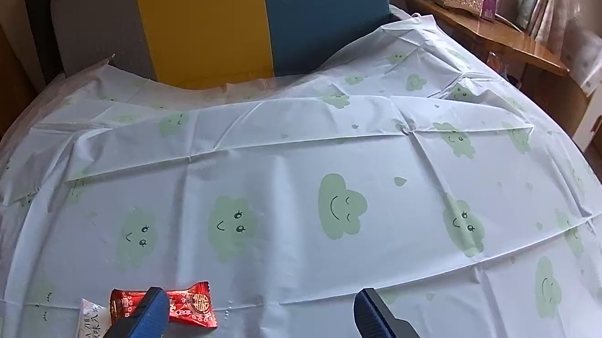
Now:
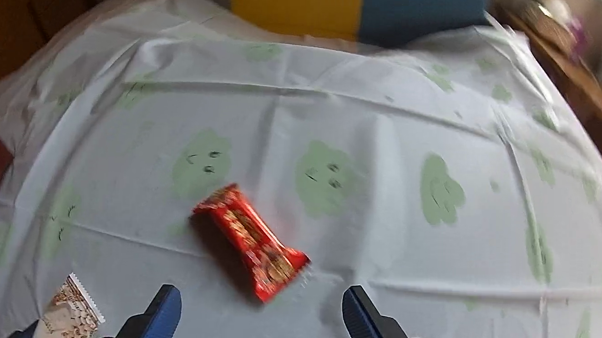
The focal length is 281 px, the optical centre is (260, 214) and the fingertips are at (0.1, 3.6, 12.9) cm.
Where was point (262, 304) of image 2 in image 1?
out of view
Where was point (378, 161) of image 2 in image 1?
[276, 198]
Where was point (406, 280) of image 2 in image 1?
[314, 293]
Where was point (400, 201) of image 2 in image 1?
[299, 227]
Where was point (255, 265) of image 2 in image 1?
[189, 308]
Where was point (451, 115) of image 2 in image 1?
[348, 130]
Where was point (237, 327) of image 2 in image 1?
out of view
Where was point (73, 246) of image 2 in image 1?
[57, 324]
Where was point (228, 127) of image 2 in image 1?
[151, 203]
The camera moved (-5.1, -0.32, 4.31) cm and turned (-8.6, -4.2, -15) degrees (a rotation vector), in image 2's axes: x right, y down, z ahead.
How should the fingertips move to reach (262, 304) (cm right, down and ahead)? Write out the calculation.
Match in image 1: out of view, so can't triangulate
Depth ≈ 15.9 cm
Right of the camera ≈ 0.1 cm
Down from the camera ≈ 5.3 cm
From the fingertips = (right, down, depth) - fingertips = (0.1, 5.3, 15.9) - (0.1, 3.6, 12.9) = (0.0, 1.7, 3.0) cm
If I closed now, would that point be between the fingertips? no
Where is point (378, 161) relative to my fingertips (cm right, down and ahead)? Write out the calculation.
Match in image 1: (276, 198)
Lens distortion: too large to triangulate
Depth ≈ 20.2 cm
Right of the camera ≈ 9.2 cm
Down from the camera ≈ -4.1 cm
From the fingertips = (right, down, depth) - fingertips = (9.2, -4.1, 20.2) - (0.1, 3.6, 12.9) = (9.1, -7.7, 7.3) cm
If I closed now, would that point be between the fingertips? no
